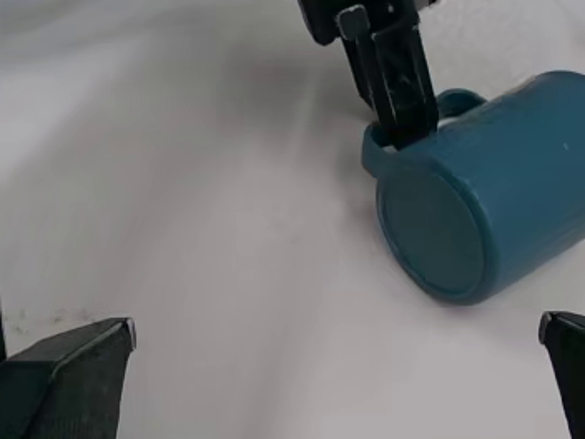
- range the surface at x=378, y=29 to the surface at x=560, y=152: 9 cm.
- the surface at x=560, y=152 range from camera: 26 cm.
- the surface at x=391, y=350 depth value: 27 cm.
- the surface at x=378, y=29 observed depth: 27 cm.
